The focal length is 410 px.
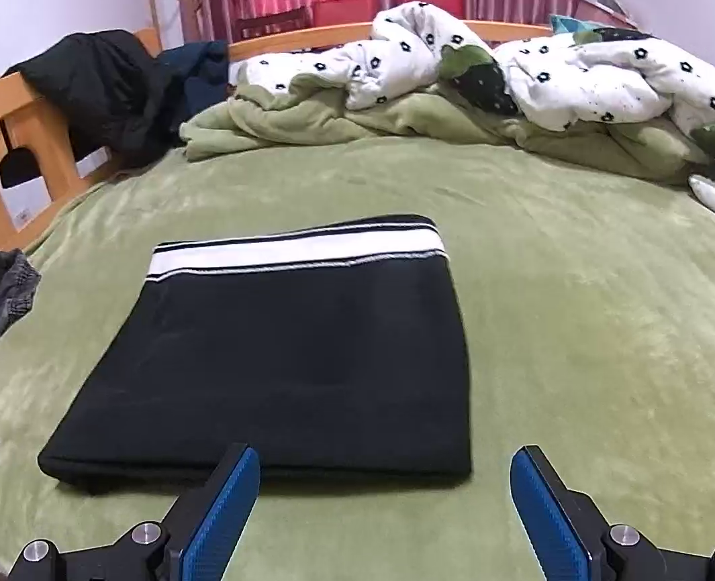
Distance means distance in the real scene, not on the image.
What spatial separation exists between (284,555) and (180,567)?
0.191 metres

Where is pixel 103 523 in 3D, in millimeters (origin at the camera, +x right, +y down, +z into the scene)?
(-199, 167, 234)

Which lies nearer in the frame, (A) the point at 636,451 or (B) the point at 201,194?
(A) the point at 636,451

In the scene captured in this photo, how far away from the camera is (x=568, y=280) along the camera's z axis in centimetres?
41.0

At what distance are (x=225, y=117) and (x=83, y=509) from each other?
872 mm

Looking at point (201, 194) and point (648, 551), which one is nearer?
point (648, 551)

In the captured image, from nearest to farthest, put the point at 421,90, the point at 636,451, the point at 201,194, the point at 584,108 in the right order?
the point at 636,451, the point at 584,108, the point at 201,194, the point at 421,90

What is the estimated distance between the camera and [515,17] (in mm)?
1923

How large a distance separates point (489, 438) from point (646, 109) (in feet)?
2.239

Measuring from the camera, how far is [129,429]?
0.257 meters

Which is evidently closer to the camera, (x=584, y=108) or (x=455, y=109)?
(x=584, y=108)

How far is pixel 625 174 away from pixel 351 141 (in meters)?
0.560

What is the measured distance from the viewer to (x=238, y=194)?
68.9cm

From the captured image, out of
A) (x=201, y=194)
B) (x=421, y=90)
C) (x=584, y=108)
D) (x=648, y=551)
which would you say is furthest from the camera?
(x=421, y=90)

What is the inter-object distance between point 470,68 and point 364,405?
0.723 meters

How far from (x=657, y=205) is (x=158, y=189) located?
0.957 m

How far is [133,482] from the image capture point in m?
0.263

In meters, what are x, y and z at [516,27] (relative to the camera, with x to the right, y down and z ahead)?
(0.406, -0.728, 0.898)

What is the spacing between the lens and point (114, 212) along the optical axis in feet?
2.440

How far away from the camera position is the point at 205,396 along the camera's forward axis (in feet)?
0.917

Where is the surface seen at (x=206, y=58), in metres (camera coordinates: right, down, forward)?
(-0.437, -0.679, 1.003)

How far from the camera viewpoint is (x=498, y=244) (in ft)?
1.553

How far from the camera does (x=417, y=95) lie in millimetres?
791
